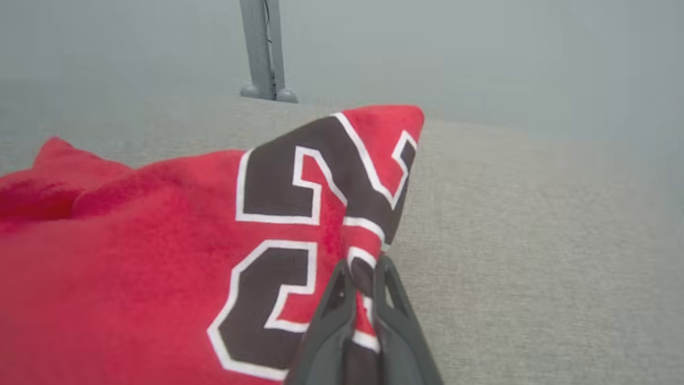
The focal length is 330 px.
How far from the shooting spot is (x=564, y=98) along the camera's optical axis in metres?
0.601

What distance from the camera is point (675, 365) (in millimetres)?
146

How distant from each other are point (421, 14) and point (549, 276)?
0.503 meters

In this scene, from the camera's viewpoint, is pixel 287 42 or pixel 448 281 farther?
pixel 287 42

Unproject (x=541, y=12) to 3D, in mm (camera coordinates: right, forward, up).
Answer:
(314, 530, 283)

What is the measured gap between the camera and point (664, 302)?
0.178 m

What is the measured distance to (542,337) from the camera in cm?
15.4

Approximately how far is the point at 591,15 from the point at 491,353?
0.606m

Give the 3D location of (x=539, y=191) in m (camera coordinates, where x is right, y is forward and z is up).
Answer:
(0.157, 0.254, 0.001)

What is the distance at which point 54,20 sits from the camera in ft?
2.126

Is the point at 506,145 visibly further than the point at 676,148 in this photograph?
No

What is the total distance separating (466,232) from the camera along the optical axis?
208 mm

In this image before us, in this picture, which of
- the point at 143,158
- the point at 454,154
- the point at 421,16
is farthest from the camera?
the point at 421,16

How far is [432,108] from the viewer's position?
25.56 inches

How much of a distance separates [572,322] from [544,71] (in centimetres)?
55.2

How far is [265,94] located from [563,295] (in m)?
0.642

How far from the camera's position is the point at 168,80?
2.277 feet

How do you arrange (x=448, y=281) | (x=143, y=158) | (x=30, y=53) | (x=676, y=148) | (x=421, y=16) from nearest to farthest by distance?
(x=448, y=281) < (x=143, y=158) < (x=421, y=16) < (x=676, y=148) < (x=30, y=53)

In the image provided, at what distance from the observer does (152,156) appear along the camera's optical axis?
0.244 meters

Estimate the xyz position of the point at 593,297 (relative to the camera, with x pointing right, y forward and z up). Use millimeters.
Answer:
(147, 176, -60)

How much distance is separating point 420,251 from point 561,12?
21.51 inches

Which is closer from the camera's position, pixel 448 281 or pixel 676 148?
pixel 448 281

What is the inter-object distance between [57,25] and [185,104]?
21.82 inches
